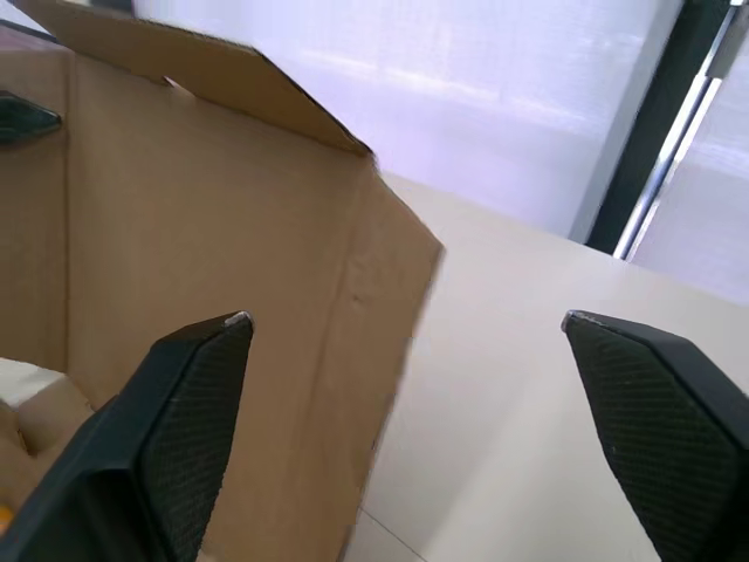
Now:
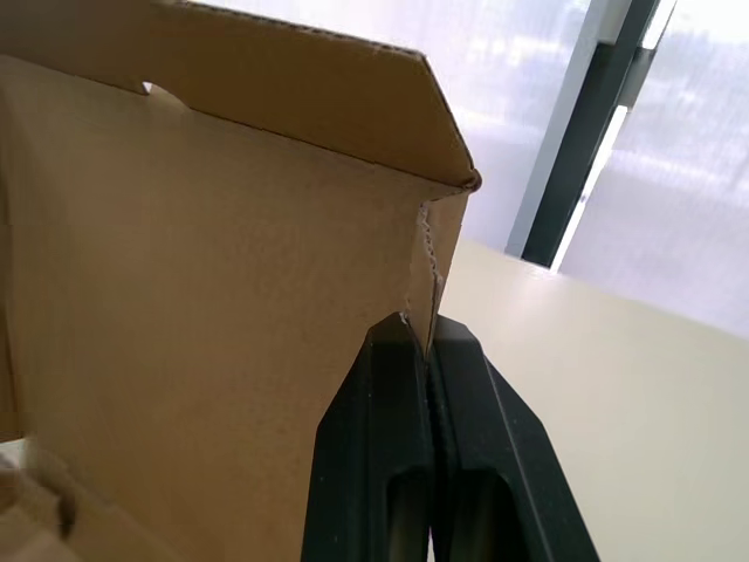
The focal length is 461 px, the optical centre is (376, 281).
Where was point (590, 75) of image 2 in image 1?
[669, 51]
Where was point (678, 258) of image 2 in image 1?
out of view
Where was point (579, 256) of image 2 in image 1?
[649, 258]
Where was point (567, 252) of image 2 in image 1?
[634, 252]
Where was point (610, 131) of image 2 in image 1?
[691, 116]
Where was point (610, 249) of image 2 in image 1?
[686, 252]
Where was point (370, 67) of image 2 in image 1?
on the gripper
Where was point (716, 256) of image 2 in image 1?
out of view
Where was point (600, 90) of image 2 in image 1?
[681, 68]
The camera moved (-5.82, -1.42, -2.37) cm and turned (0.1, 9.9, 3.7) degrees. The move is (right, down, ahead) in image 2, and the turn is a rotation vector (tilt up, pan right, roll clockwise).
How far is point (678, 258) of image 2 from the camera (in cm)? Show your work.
In image 1: out of view, so can't triangulate
Estimated depth ≈ 71.5 cm
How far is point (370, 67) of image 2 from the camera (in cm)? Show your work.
In image 1: it moves with the camera, so can't triangulate
Estimated depth ≈ 6.2 cm
